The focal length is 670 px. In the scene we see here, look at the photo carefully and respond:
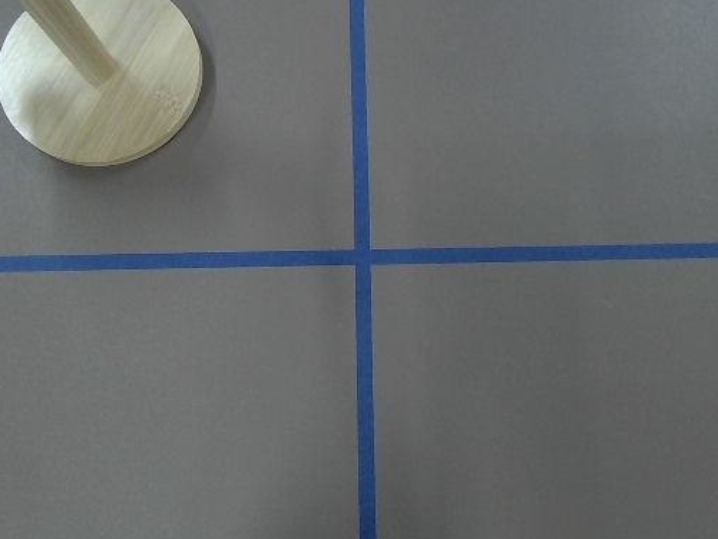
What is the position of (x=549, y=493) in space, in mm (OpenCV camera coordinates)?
(115, 136, 399)

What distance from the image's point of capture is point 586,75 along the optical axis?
0.445m

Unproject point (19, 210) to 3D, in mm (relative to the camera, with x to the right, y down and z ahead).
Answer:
(-214, -38, 435)

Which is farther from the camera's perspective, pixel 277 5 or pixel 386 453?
pixel 277 5

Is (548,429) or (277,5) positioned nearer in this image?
(548,429)

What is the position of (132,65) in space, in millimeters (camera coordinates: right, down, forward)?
(-145, -131, 438)

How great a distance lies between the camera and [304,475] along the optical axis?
40.3 centimetres

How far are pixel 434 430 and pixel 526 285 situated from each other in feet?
0.354

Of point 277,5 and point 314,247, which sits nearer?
point 314,247

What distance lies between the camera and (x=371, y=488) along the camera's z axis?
0.401 m

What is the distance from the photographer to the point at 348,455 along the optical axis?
1.328 ft

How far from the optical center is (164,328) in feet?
1.378

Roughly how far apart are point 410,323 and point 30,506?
9.79 inches

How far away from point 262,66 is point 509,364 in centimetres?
25.4

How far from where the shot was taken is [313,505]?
15.75 inches

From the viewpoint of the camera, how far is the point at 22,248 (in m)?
0.430

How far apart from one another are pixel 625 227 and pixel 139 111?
0.322 m

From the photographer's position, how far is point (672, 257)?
1.386 ft

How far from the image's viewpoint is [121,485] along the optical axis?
0.404 meters

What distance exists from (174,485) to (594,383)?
0.861ft

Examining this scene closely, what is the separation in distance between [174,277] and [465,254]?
0.184 metres
